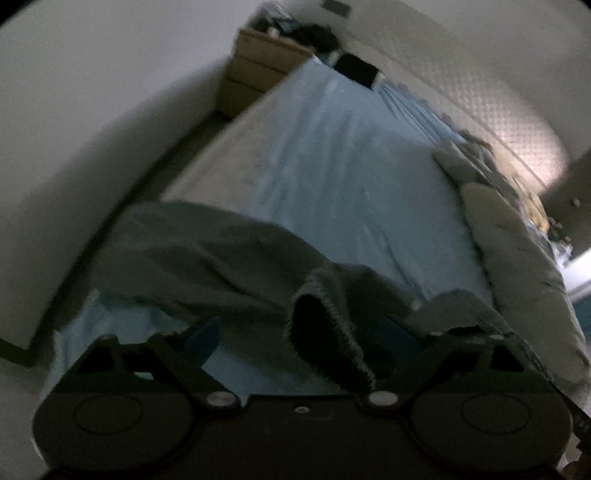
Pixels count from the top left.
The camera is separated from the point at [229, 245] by 451 millimeters.
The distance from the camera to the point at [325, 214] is 645 millimeters.
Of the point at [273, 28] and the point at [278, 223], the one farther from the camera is the point at [273, 28].
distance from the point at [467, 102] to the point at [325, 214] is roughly 1244 millimeters
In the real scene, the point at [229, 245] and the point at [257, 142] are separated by 370 millimeters, point to point.
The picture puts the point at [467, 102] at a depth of 1139 millimeters.
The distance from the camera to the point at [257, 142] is 689 millimeters.
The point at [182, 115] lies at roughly 1155 millimeters from the camera.
